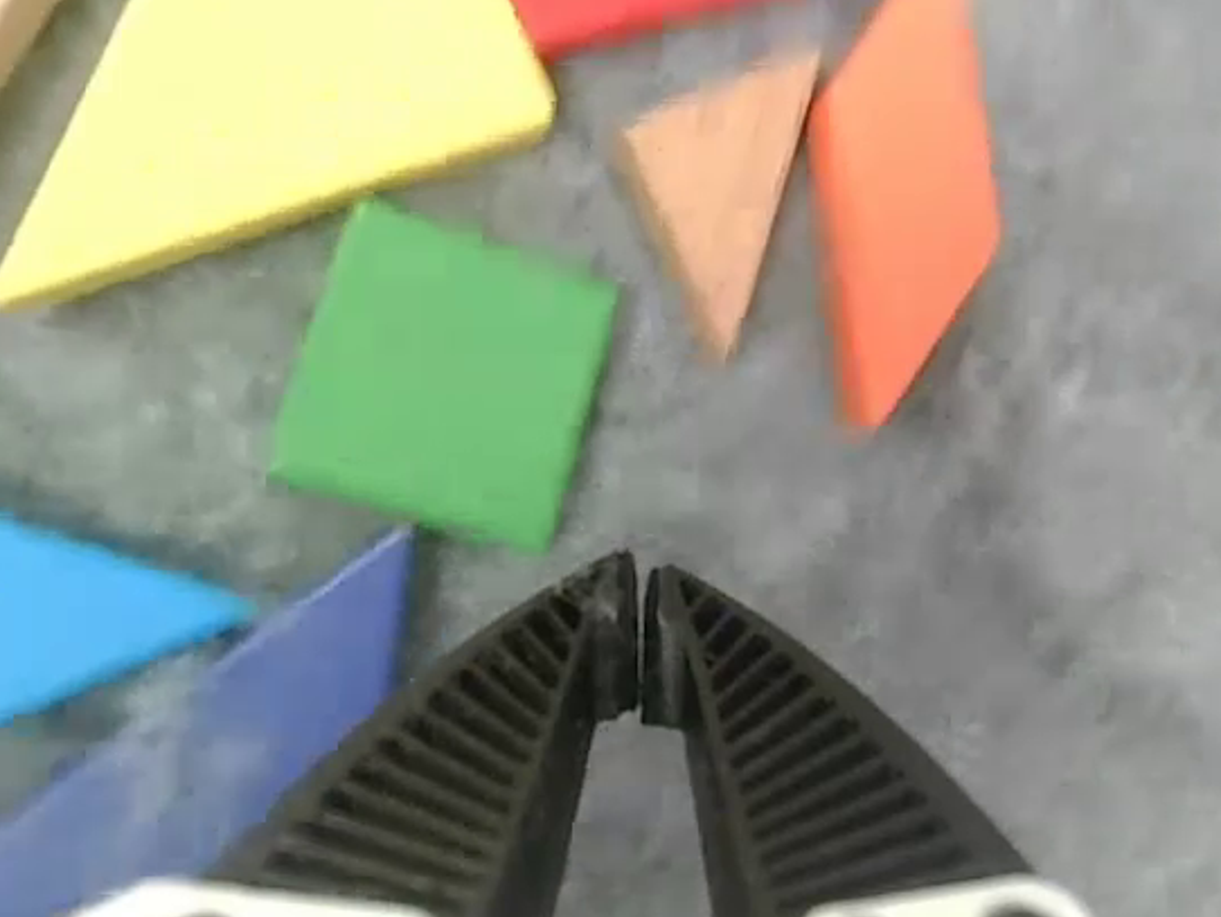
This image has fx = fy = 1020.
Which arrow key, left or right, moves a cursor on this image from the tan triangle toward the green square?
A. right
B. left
B. left
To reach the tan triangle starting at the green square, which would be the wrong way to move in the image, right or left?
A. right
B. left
B. left
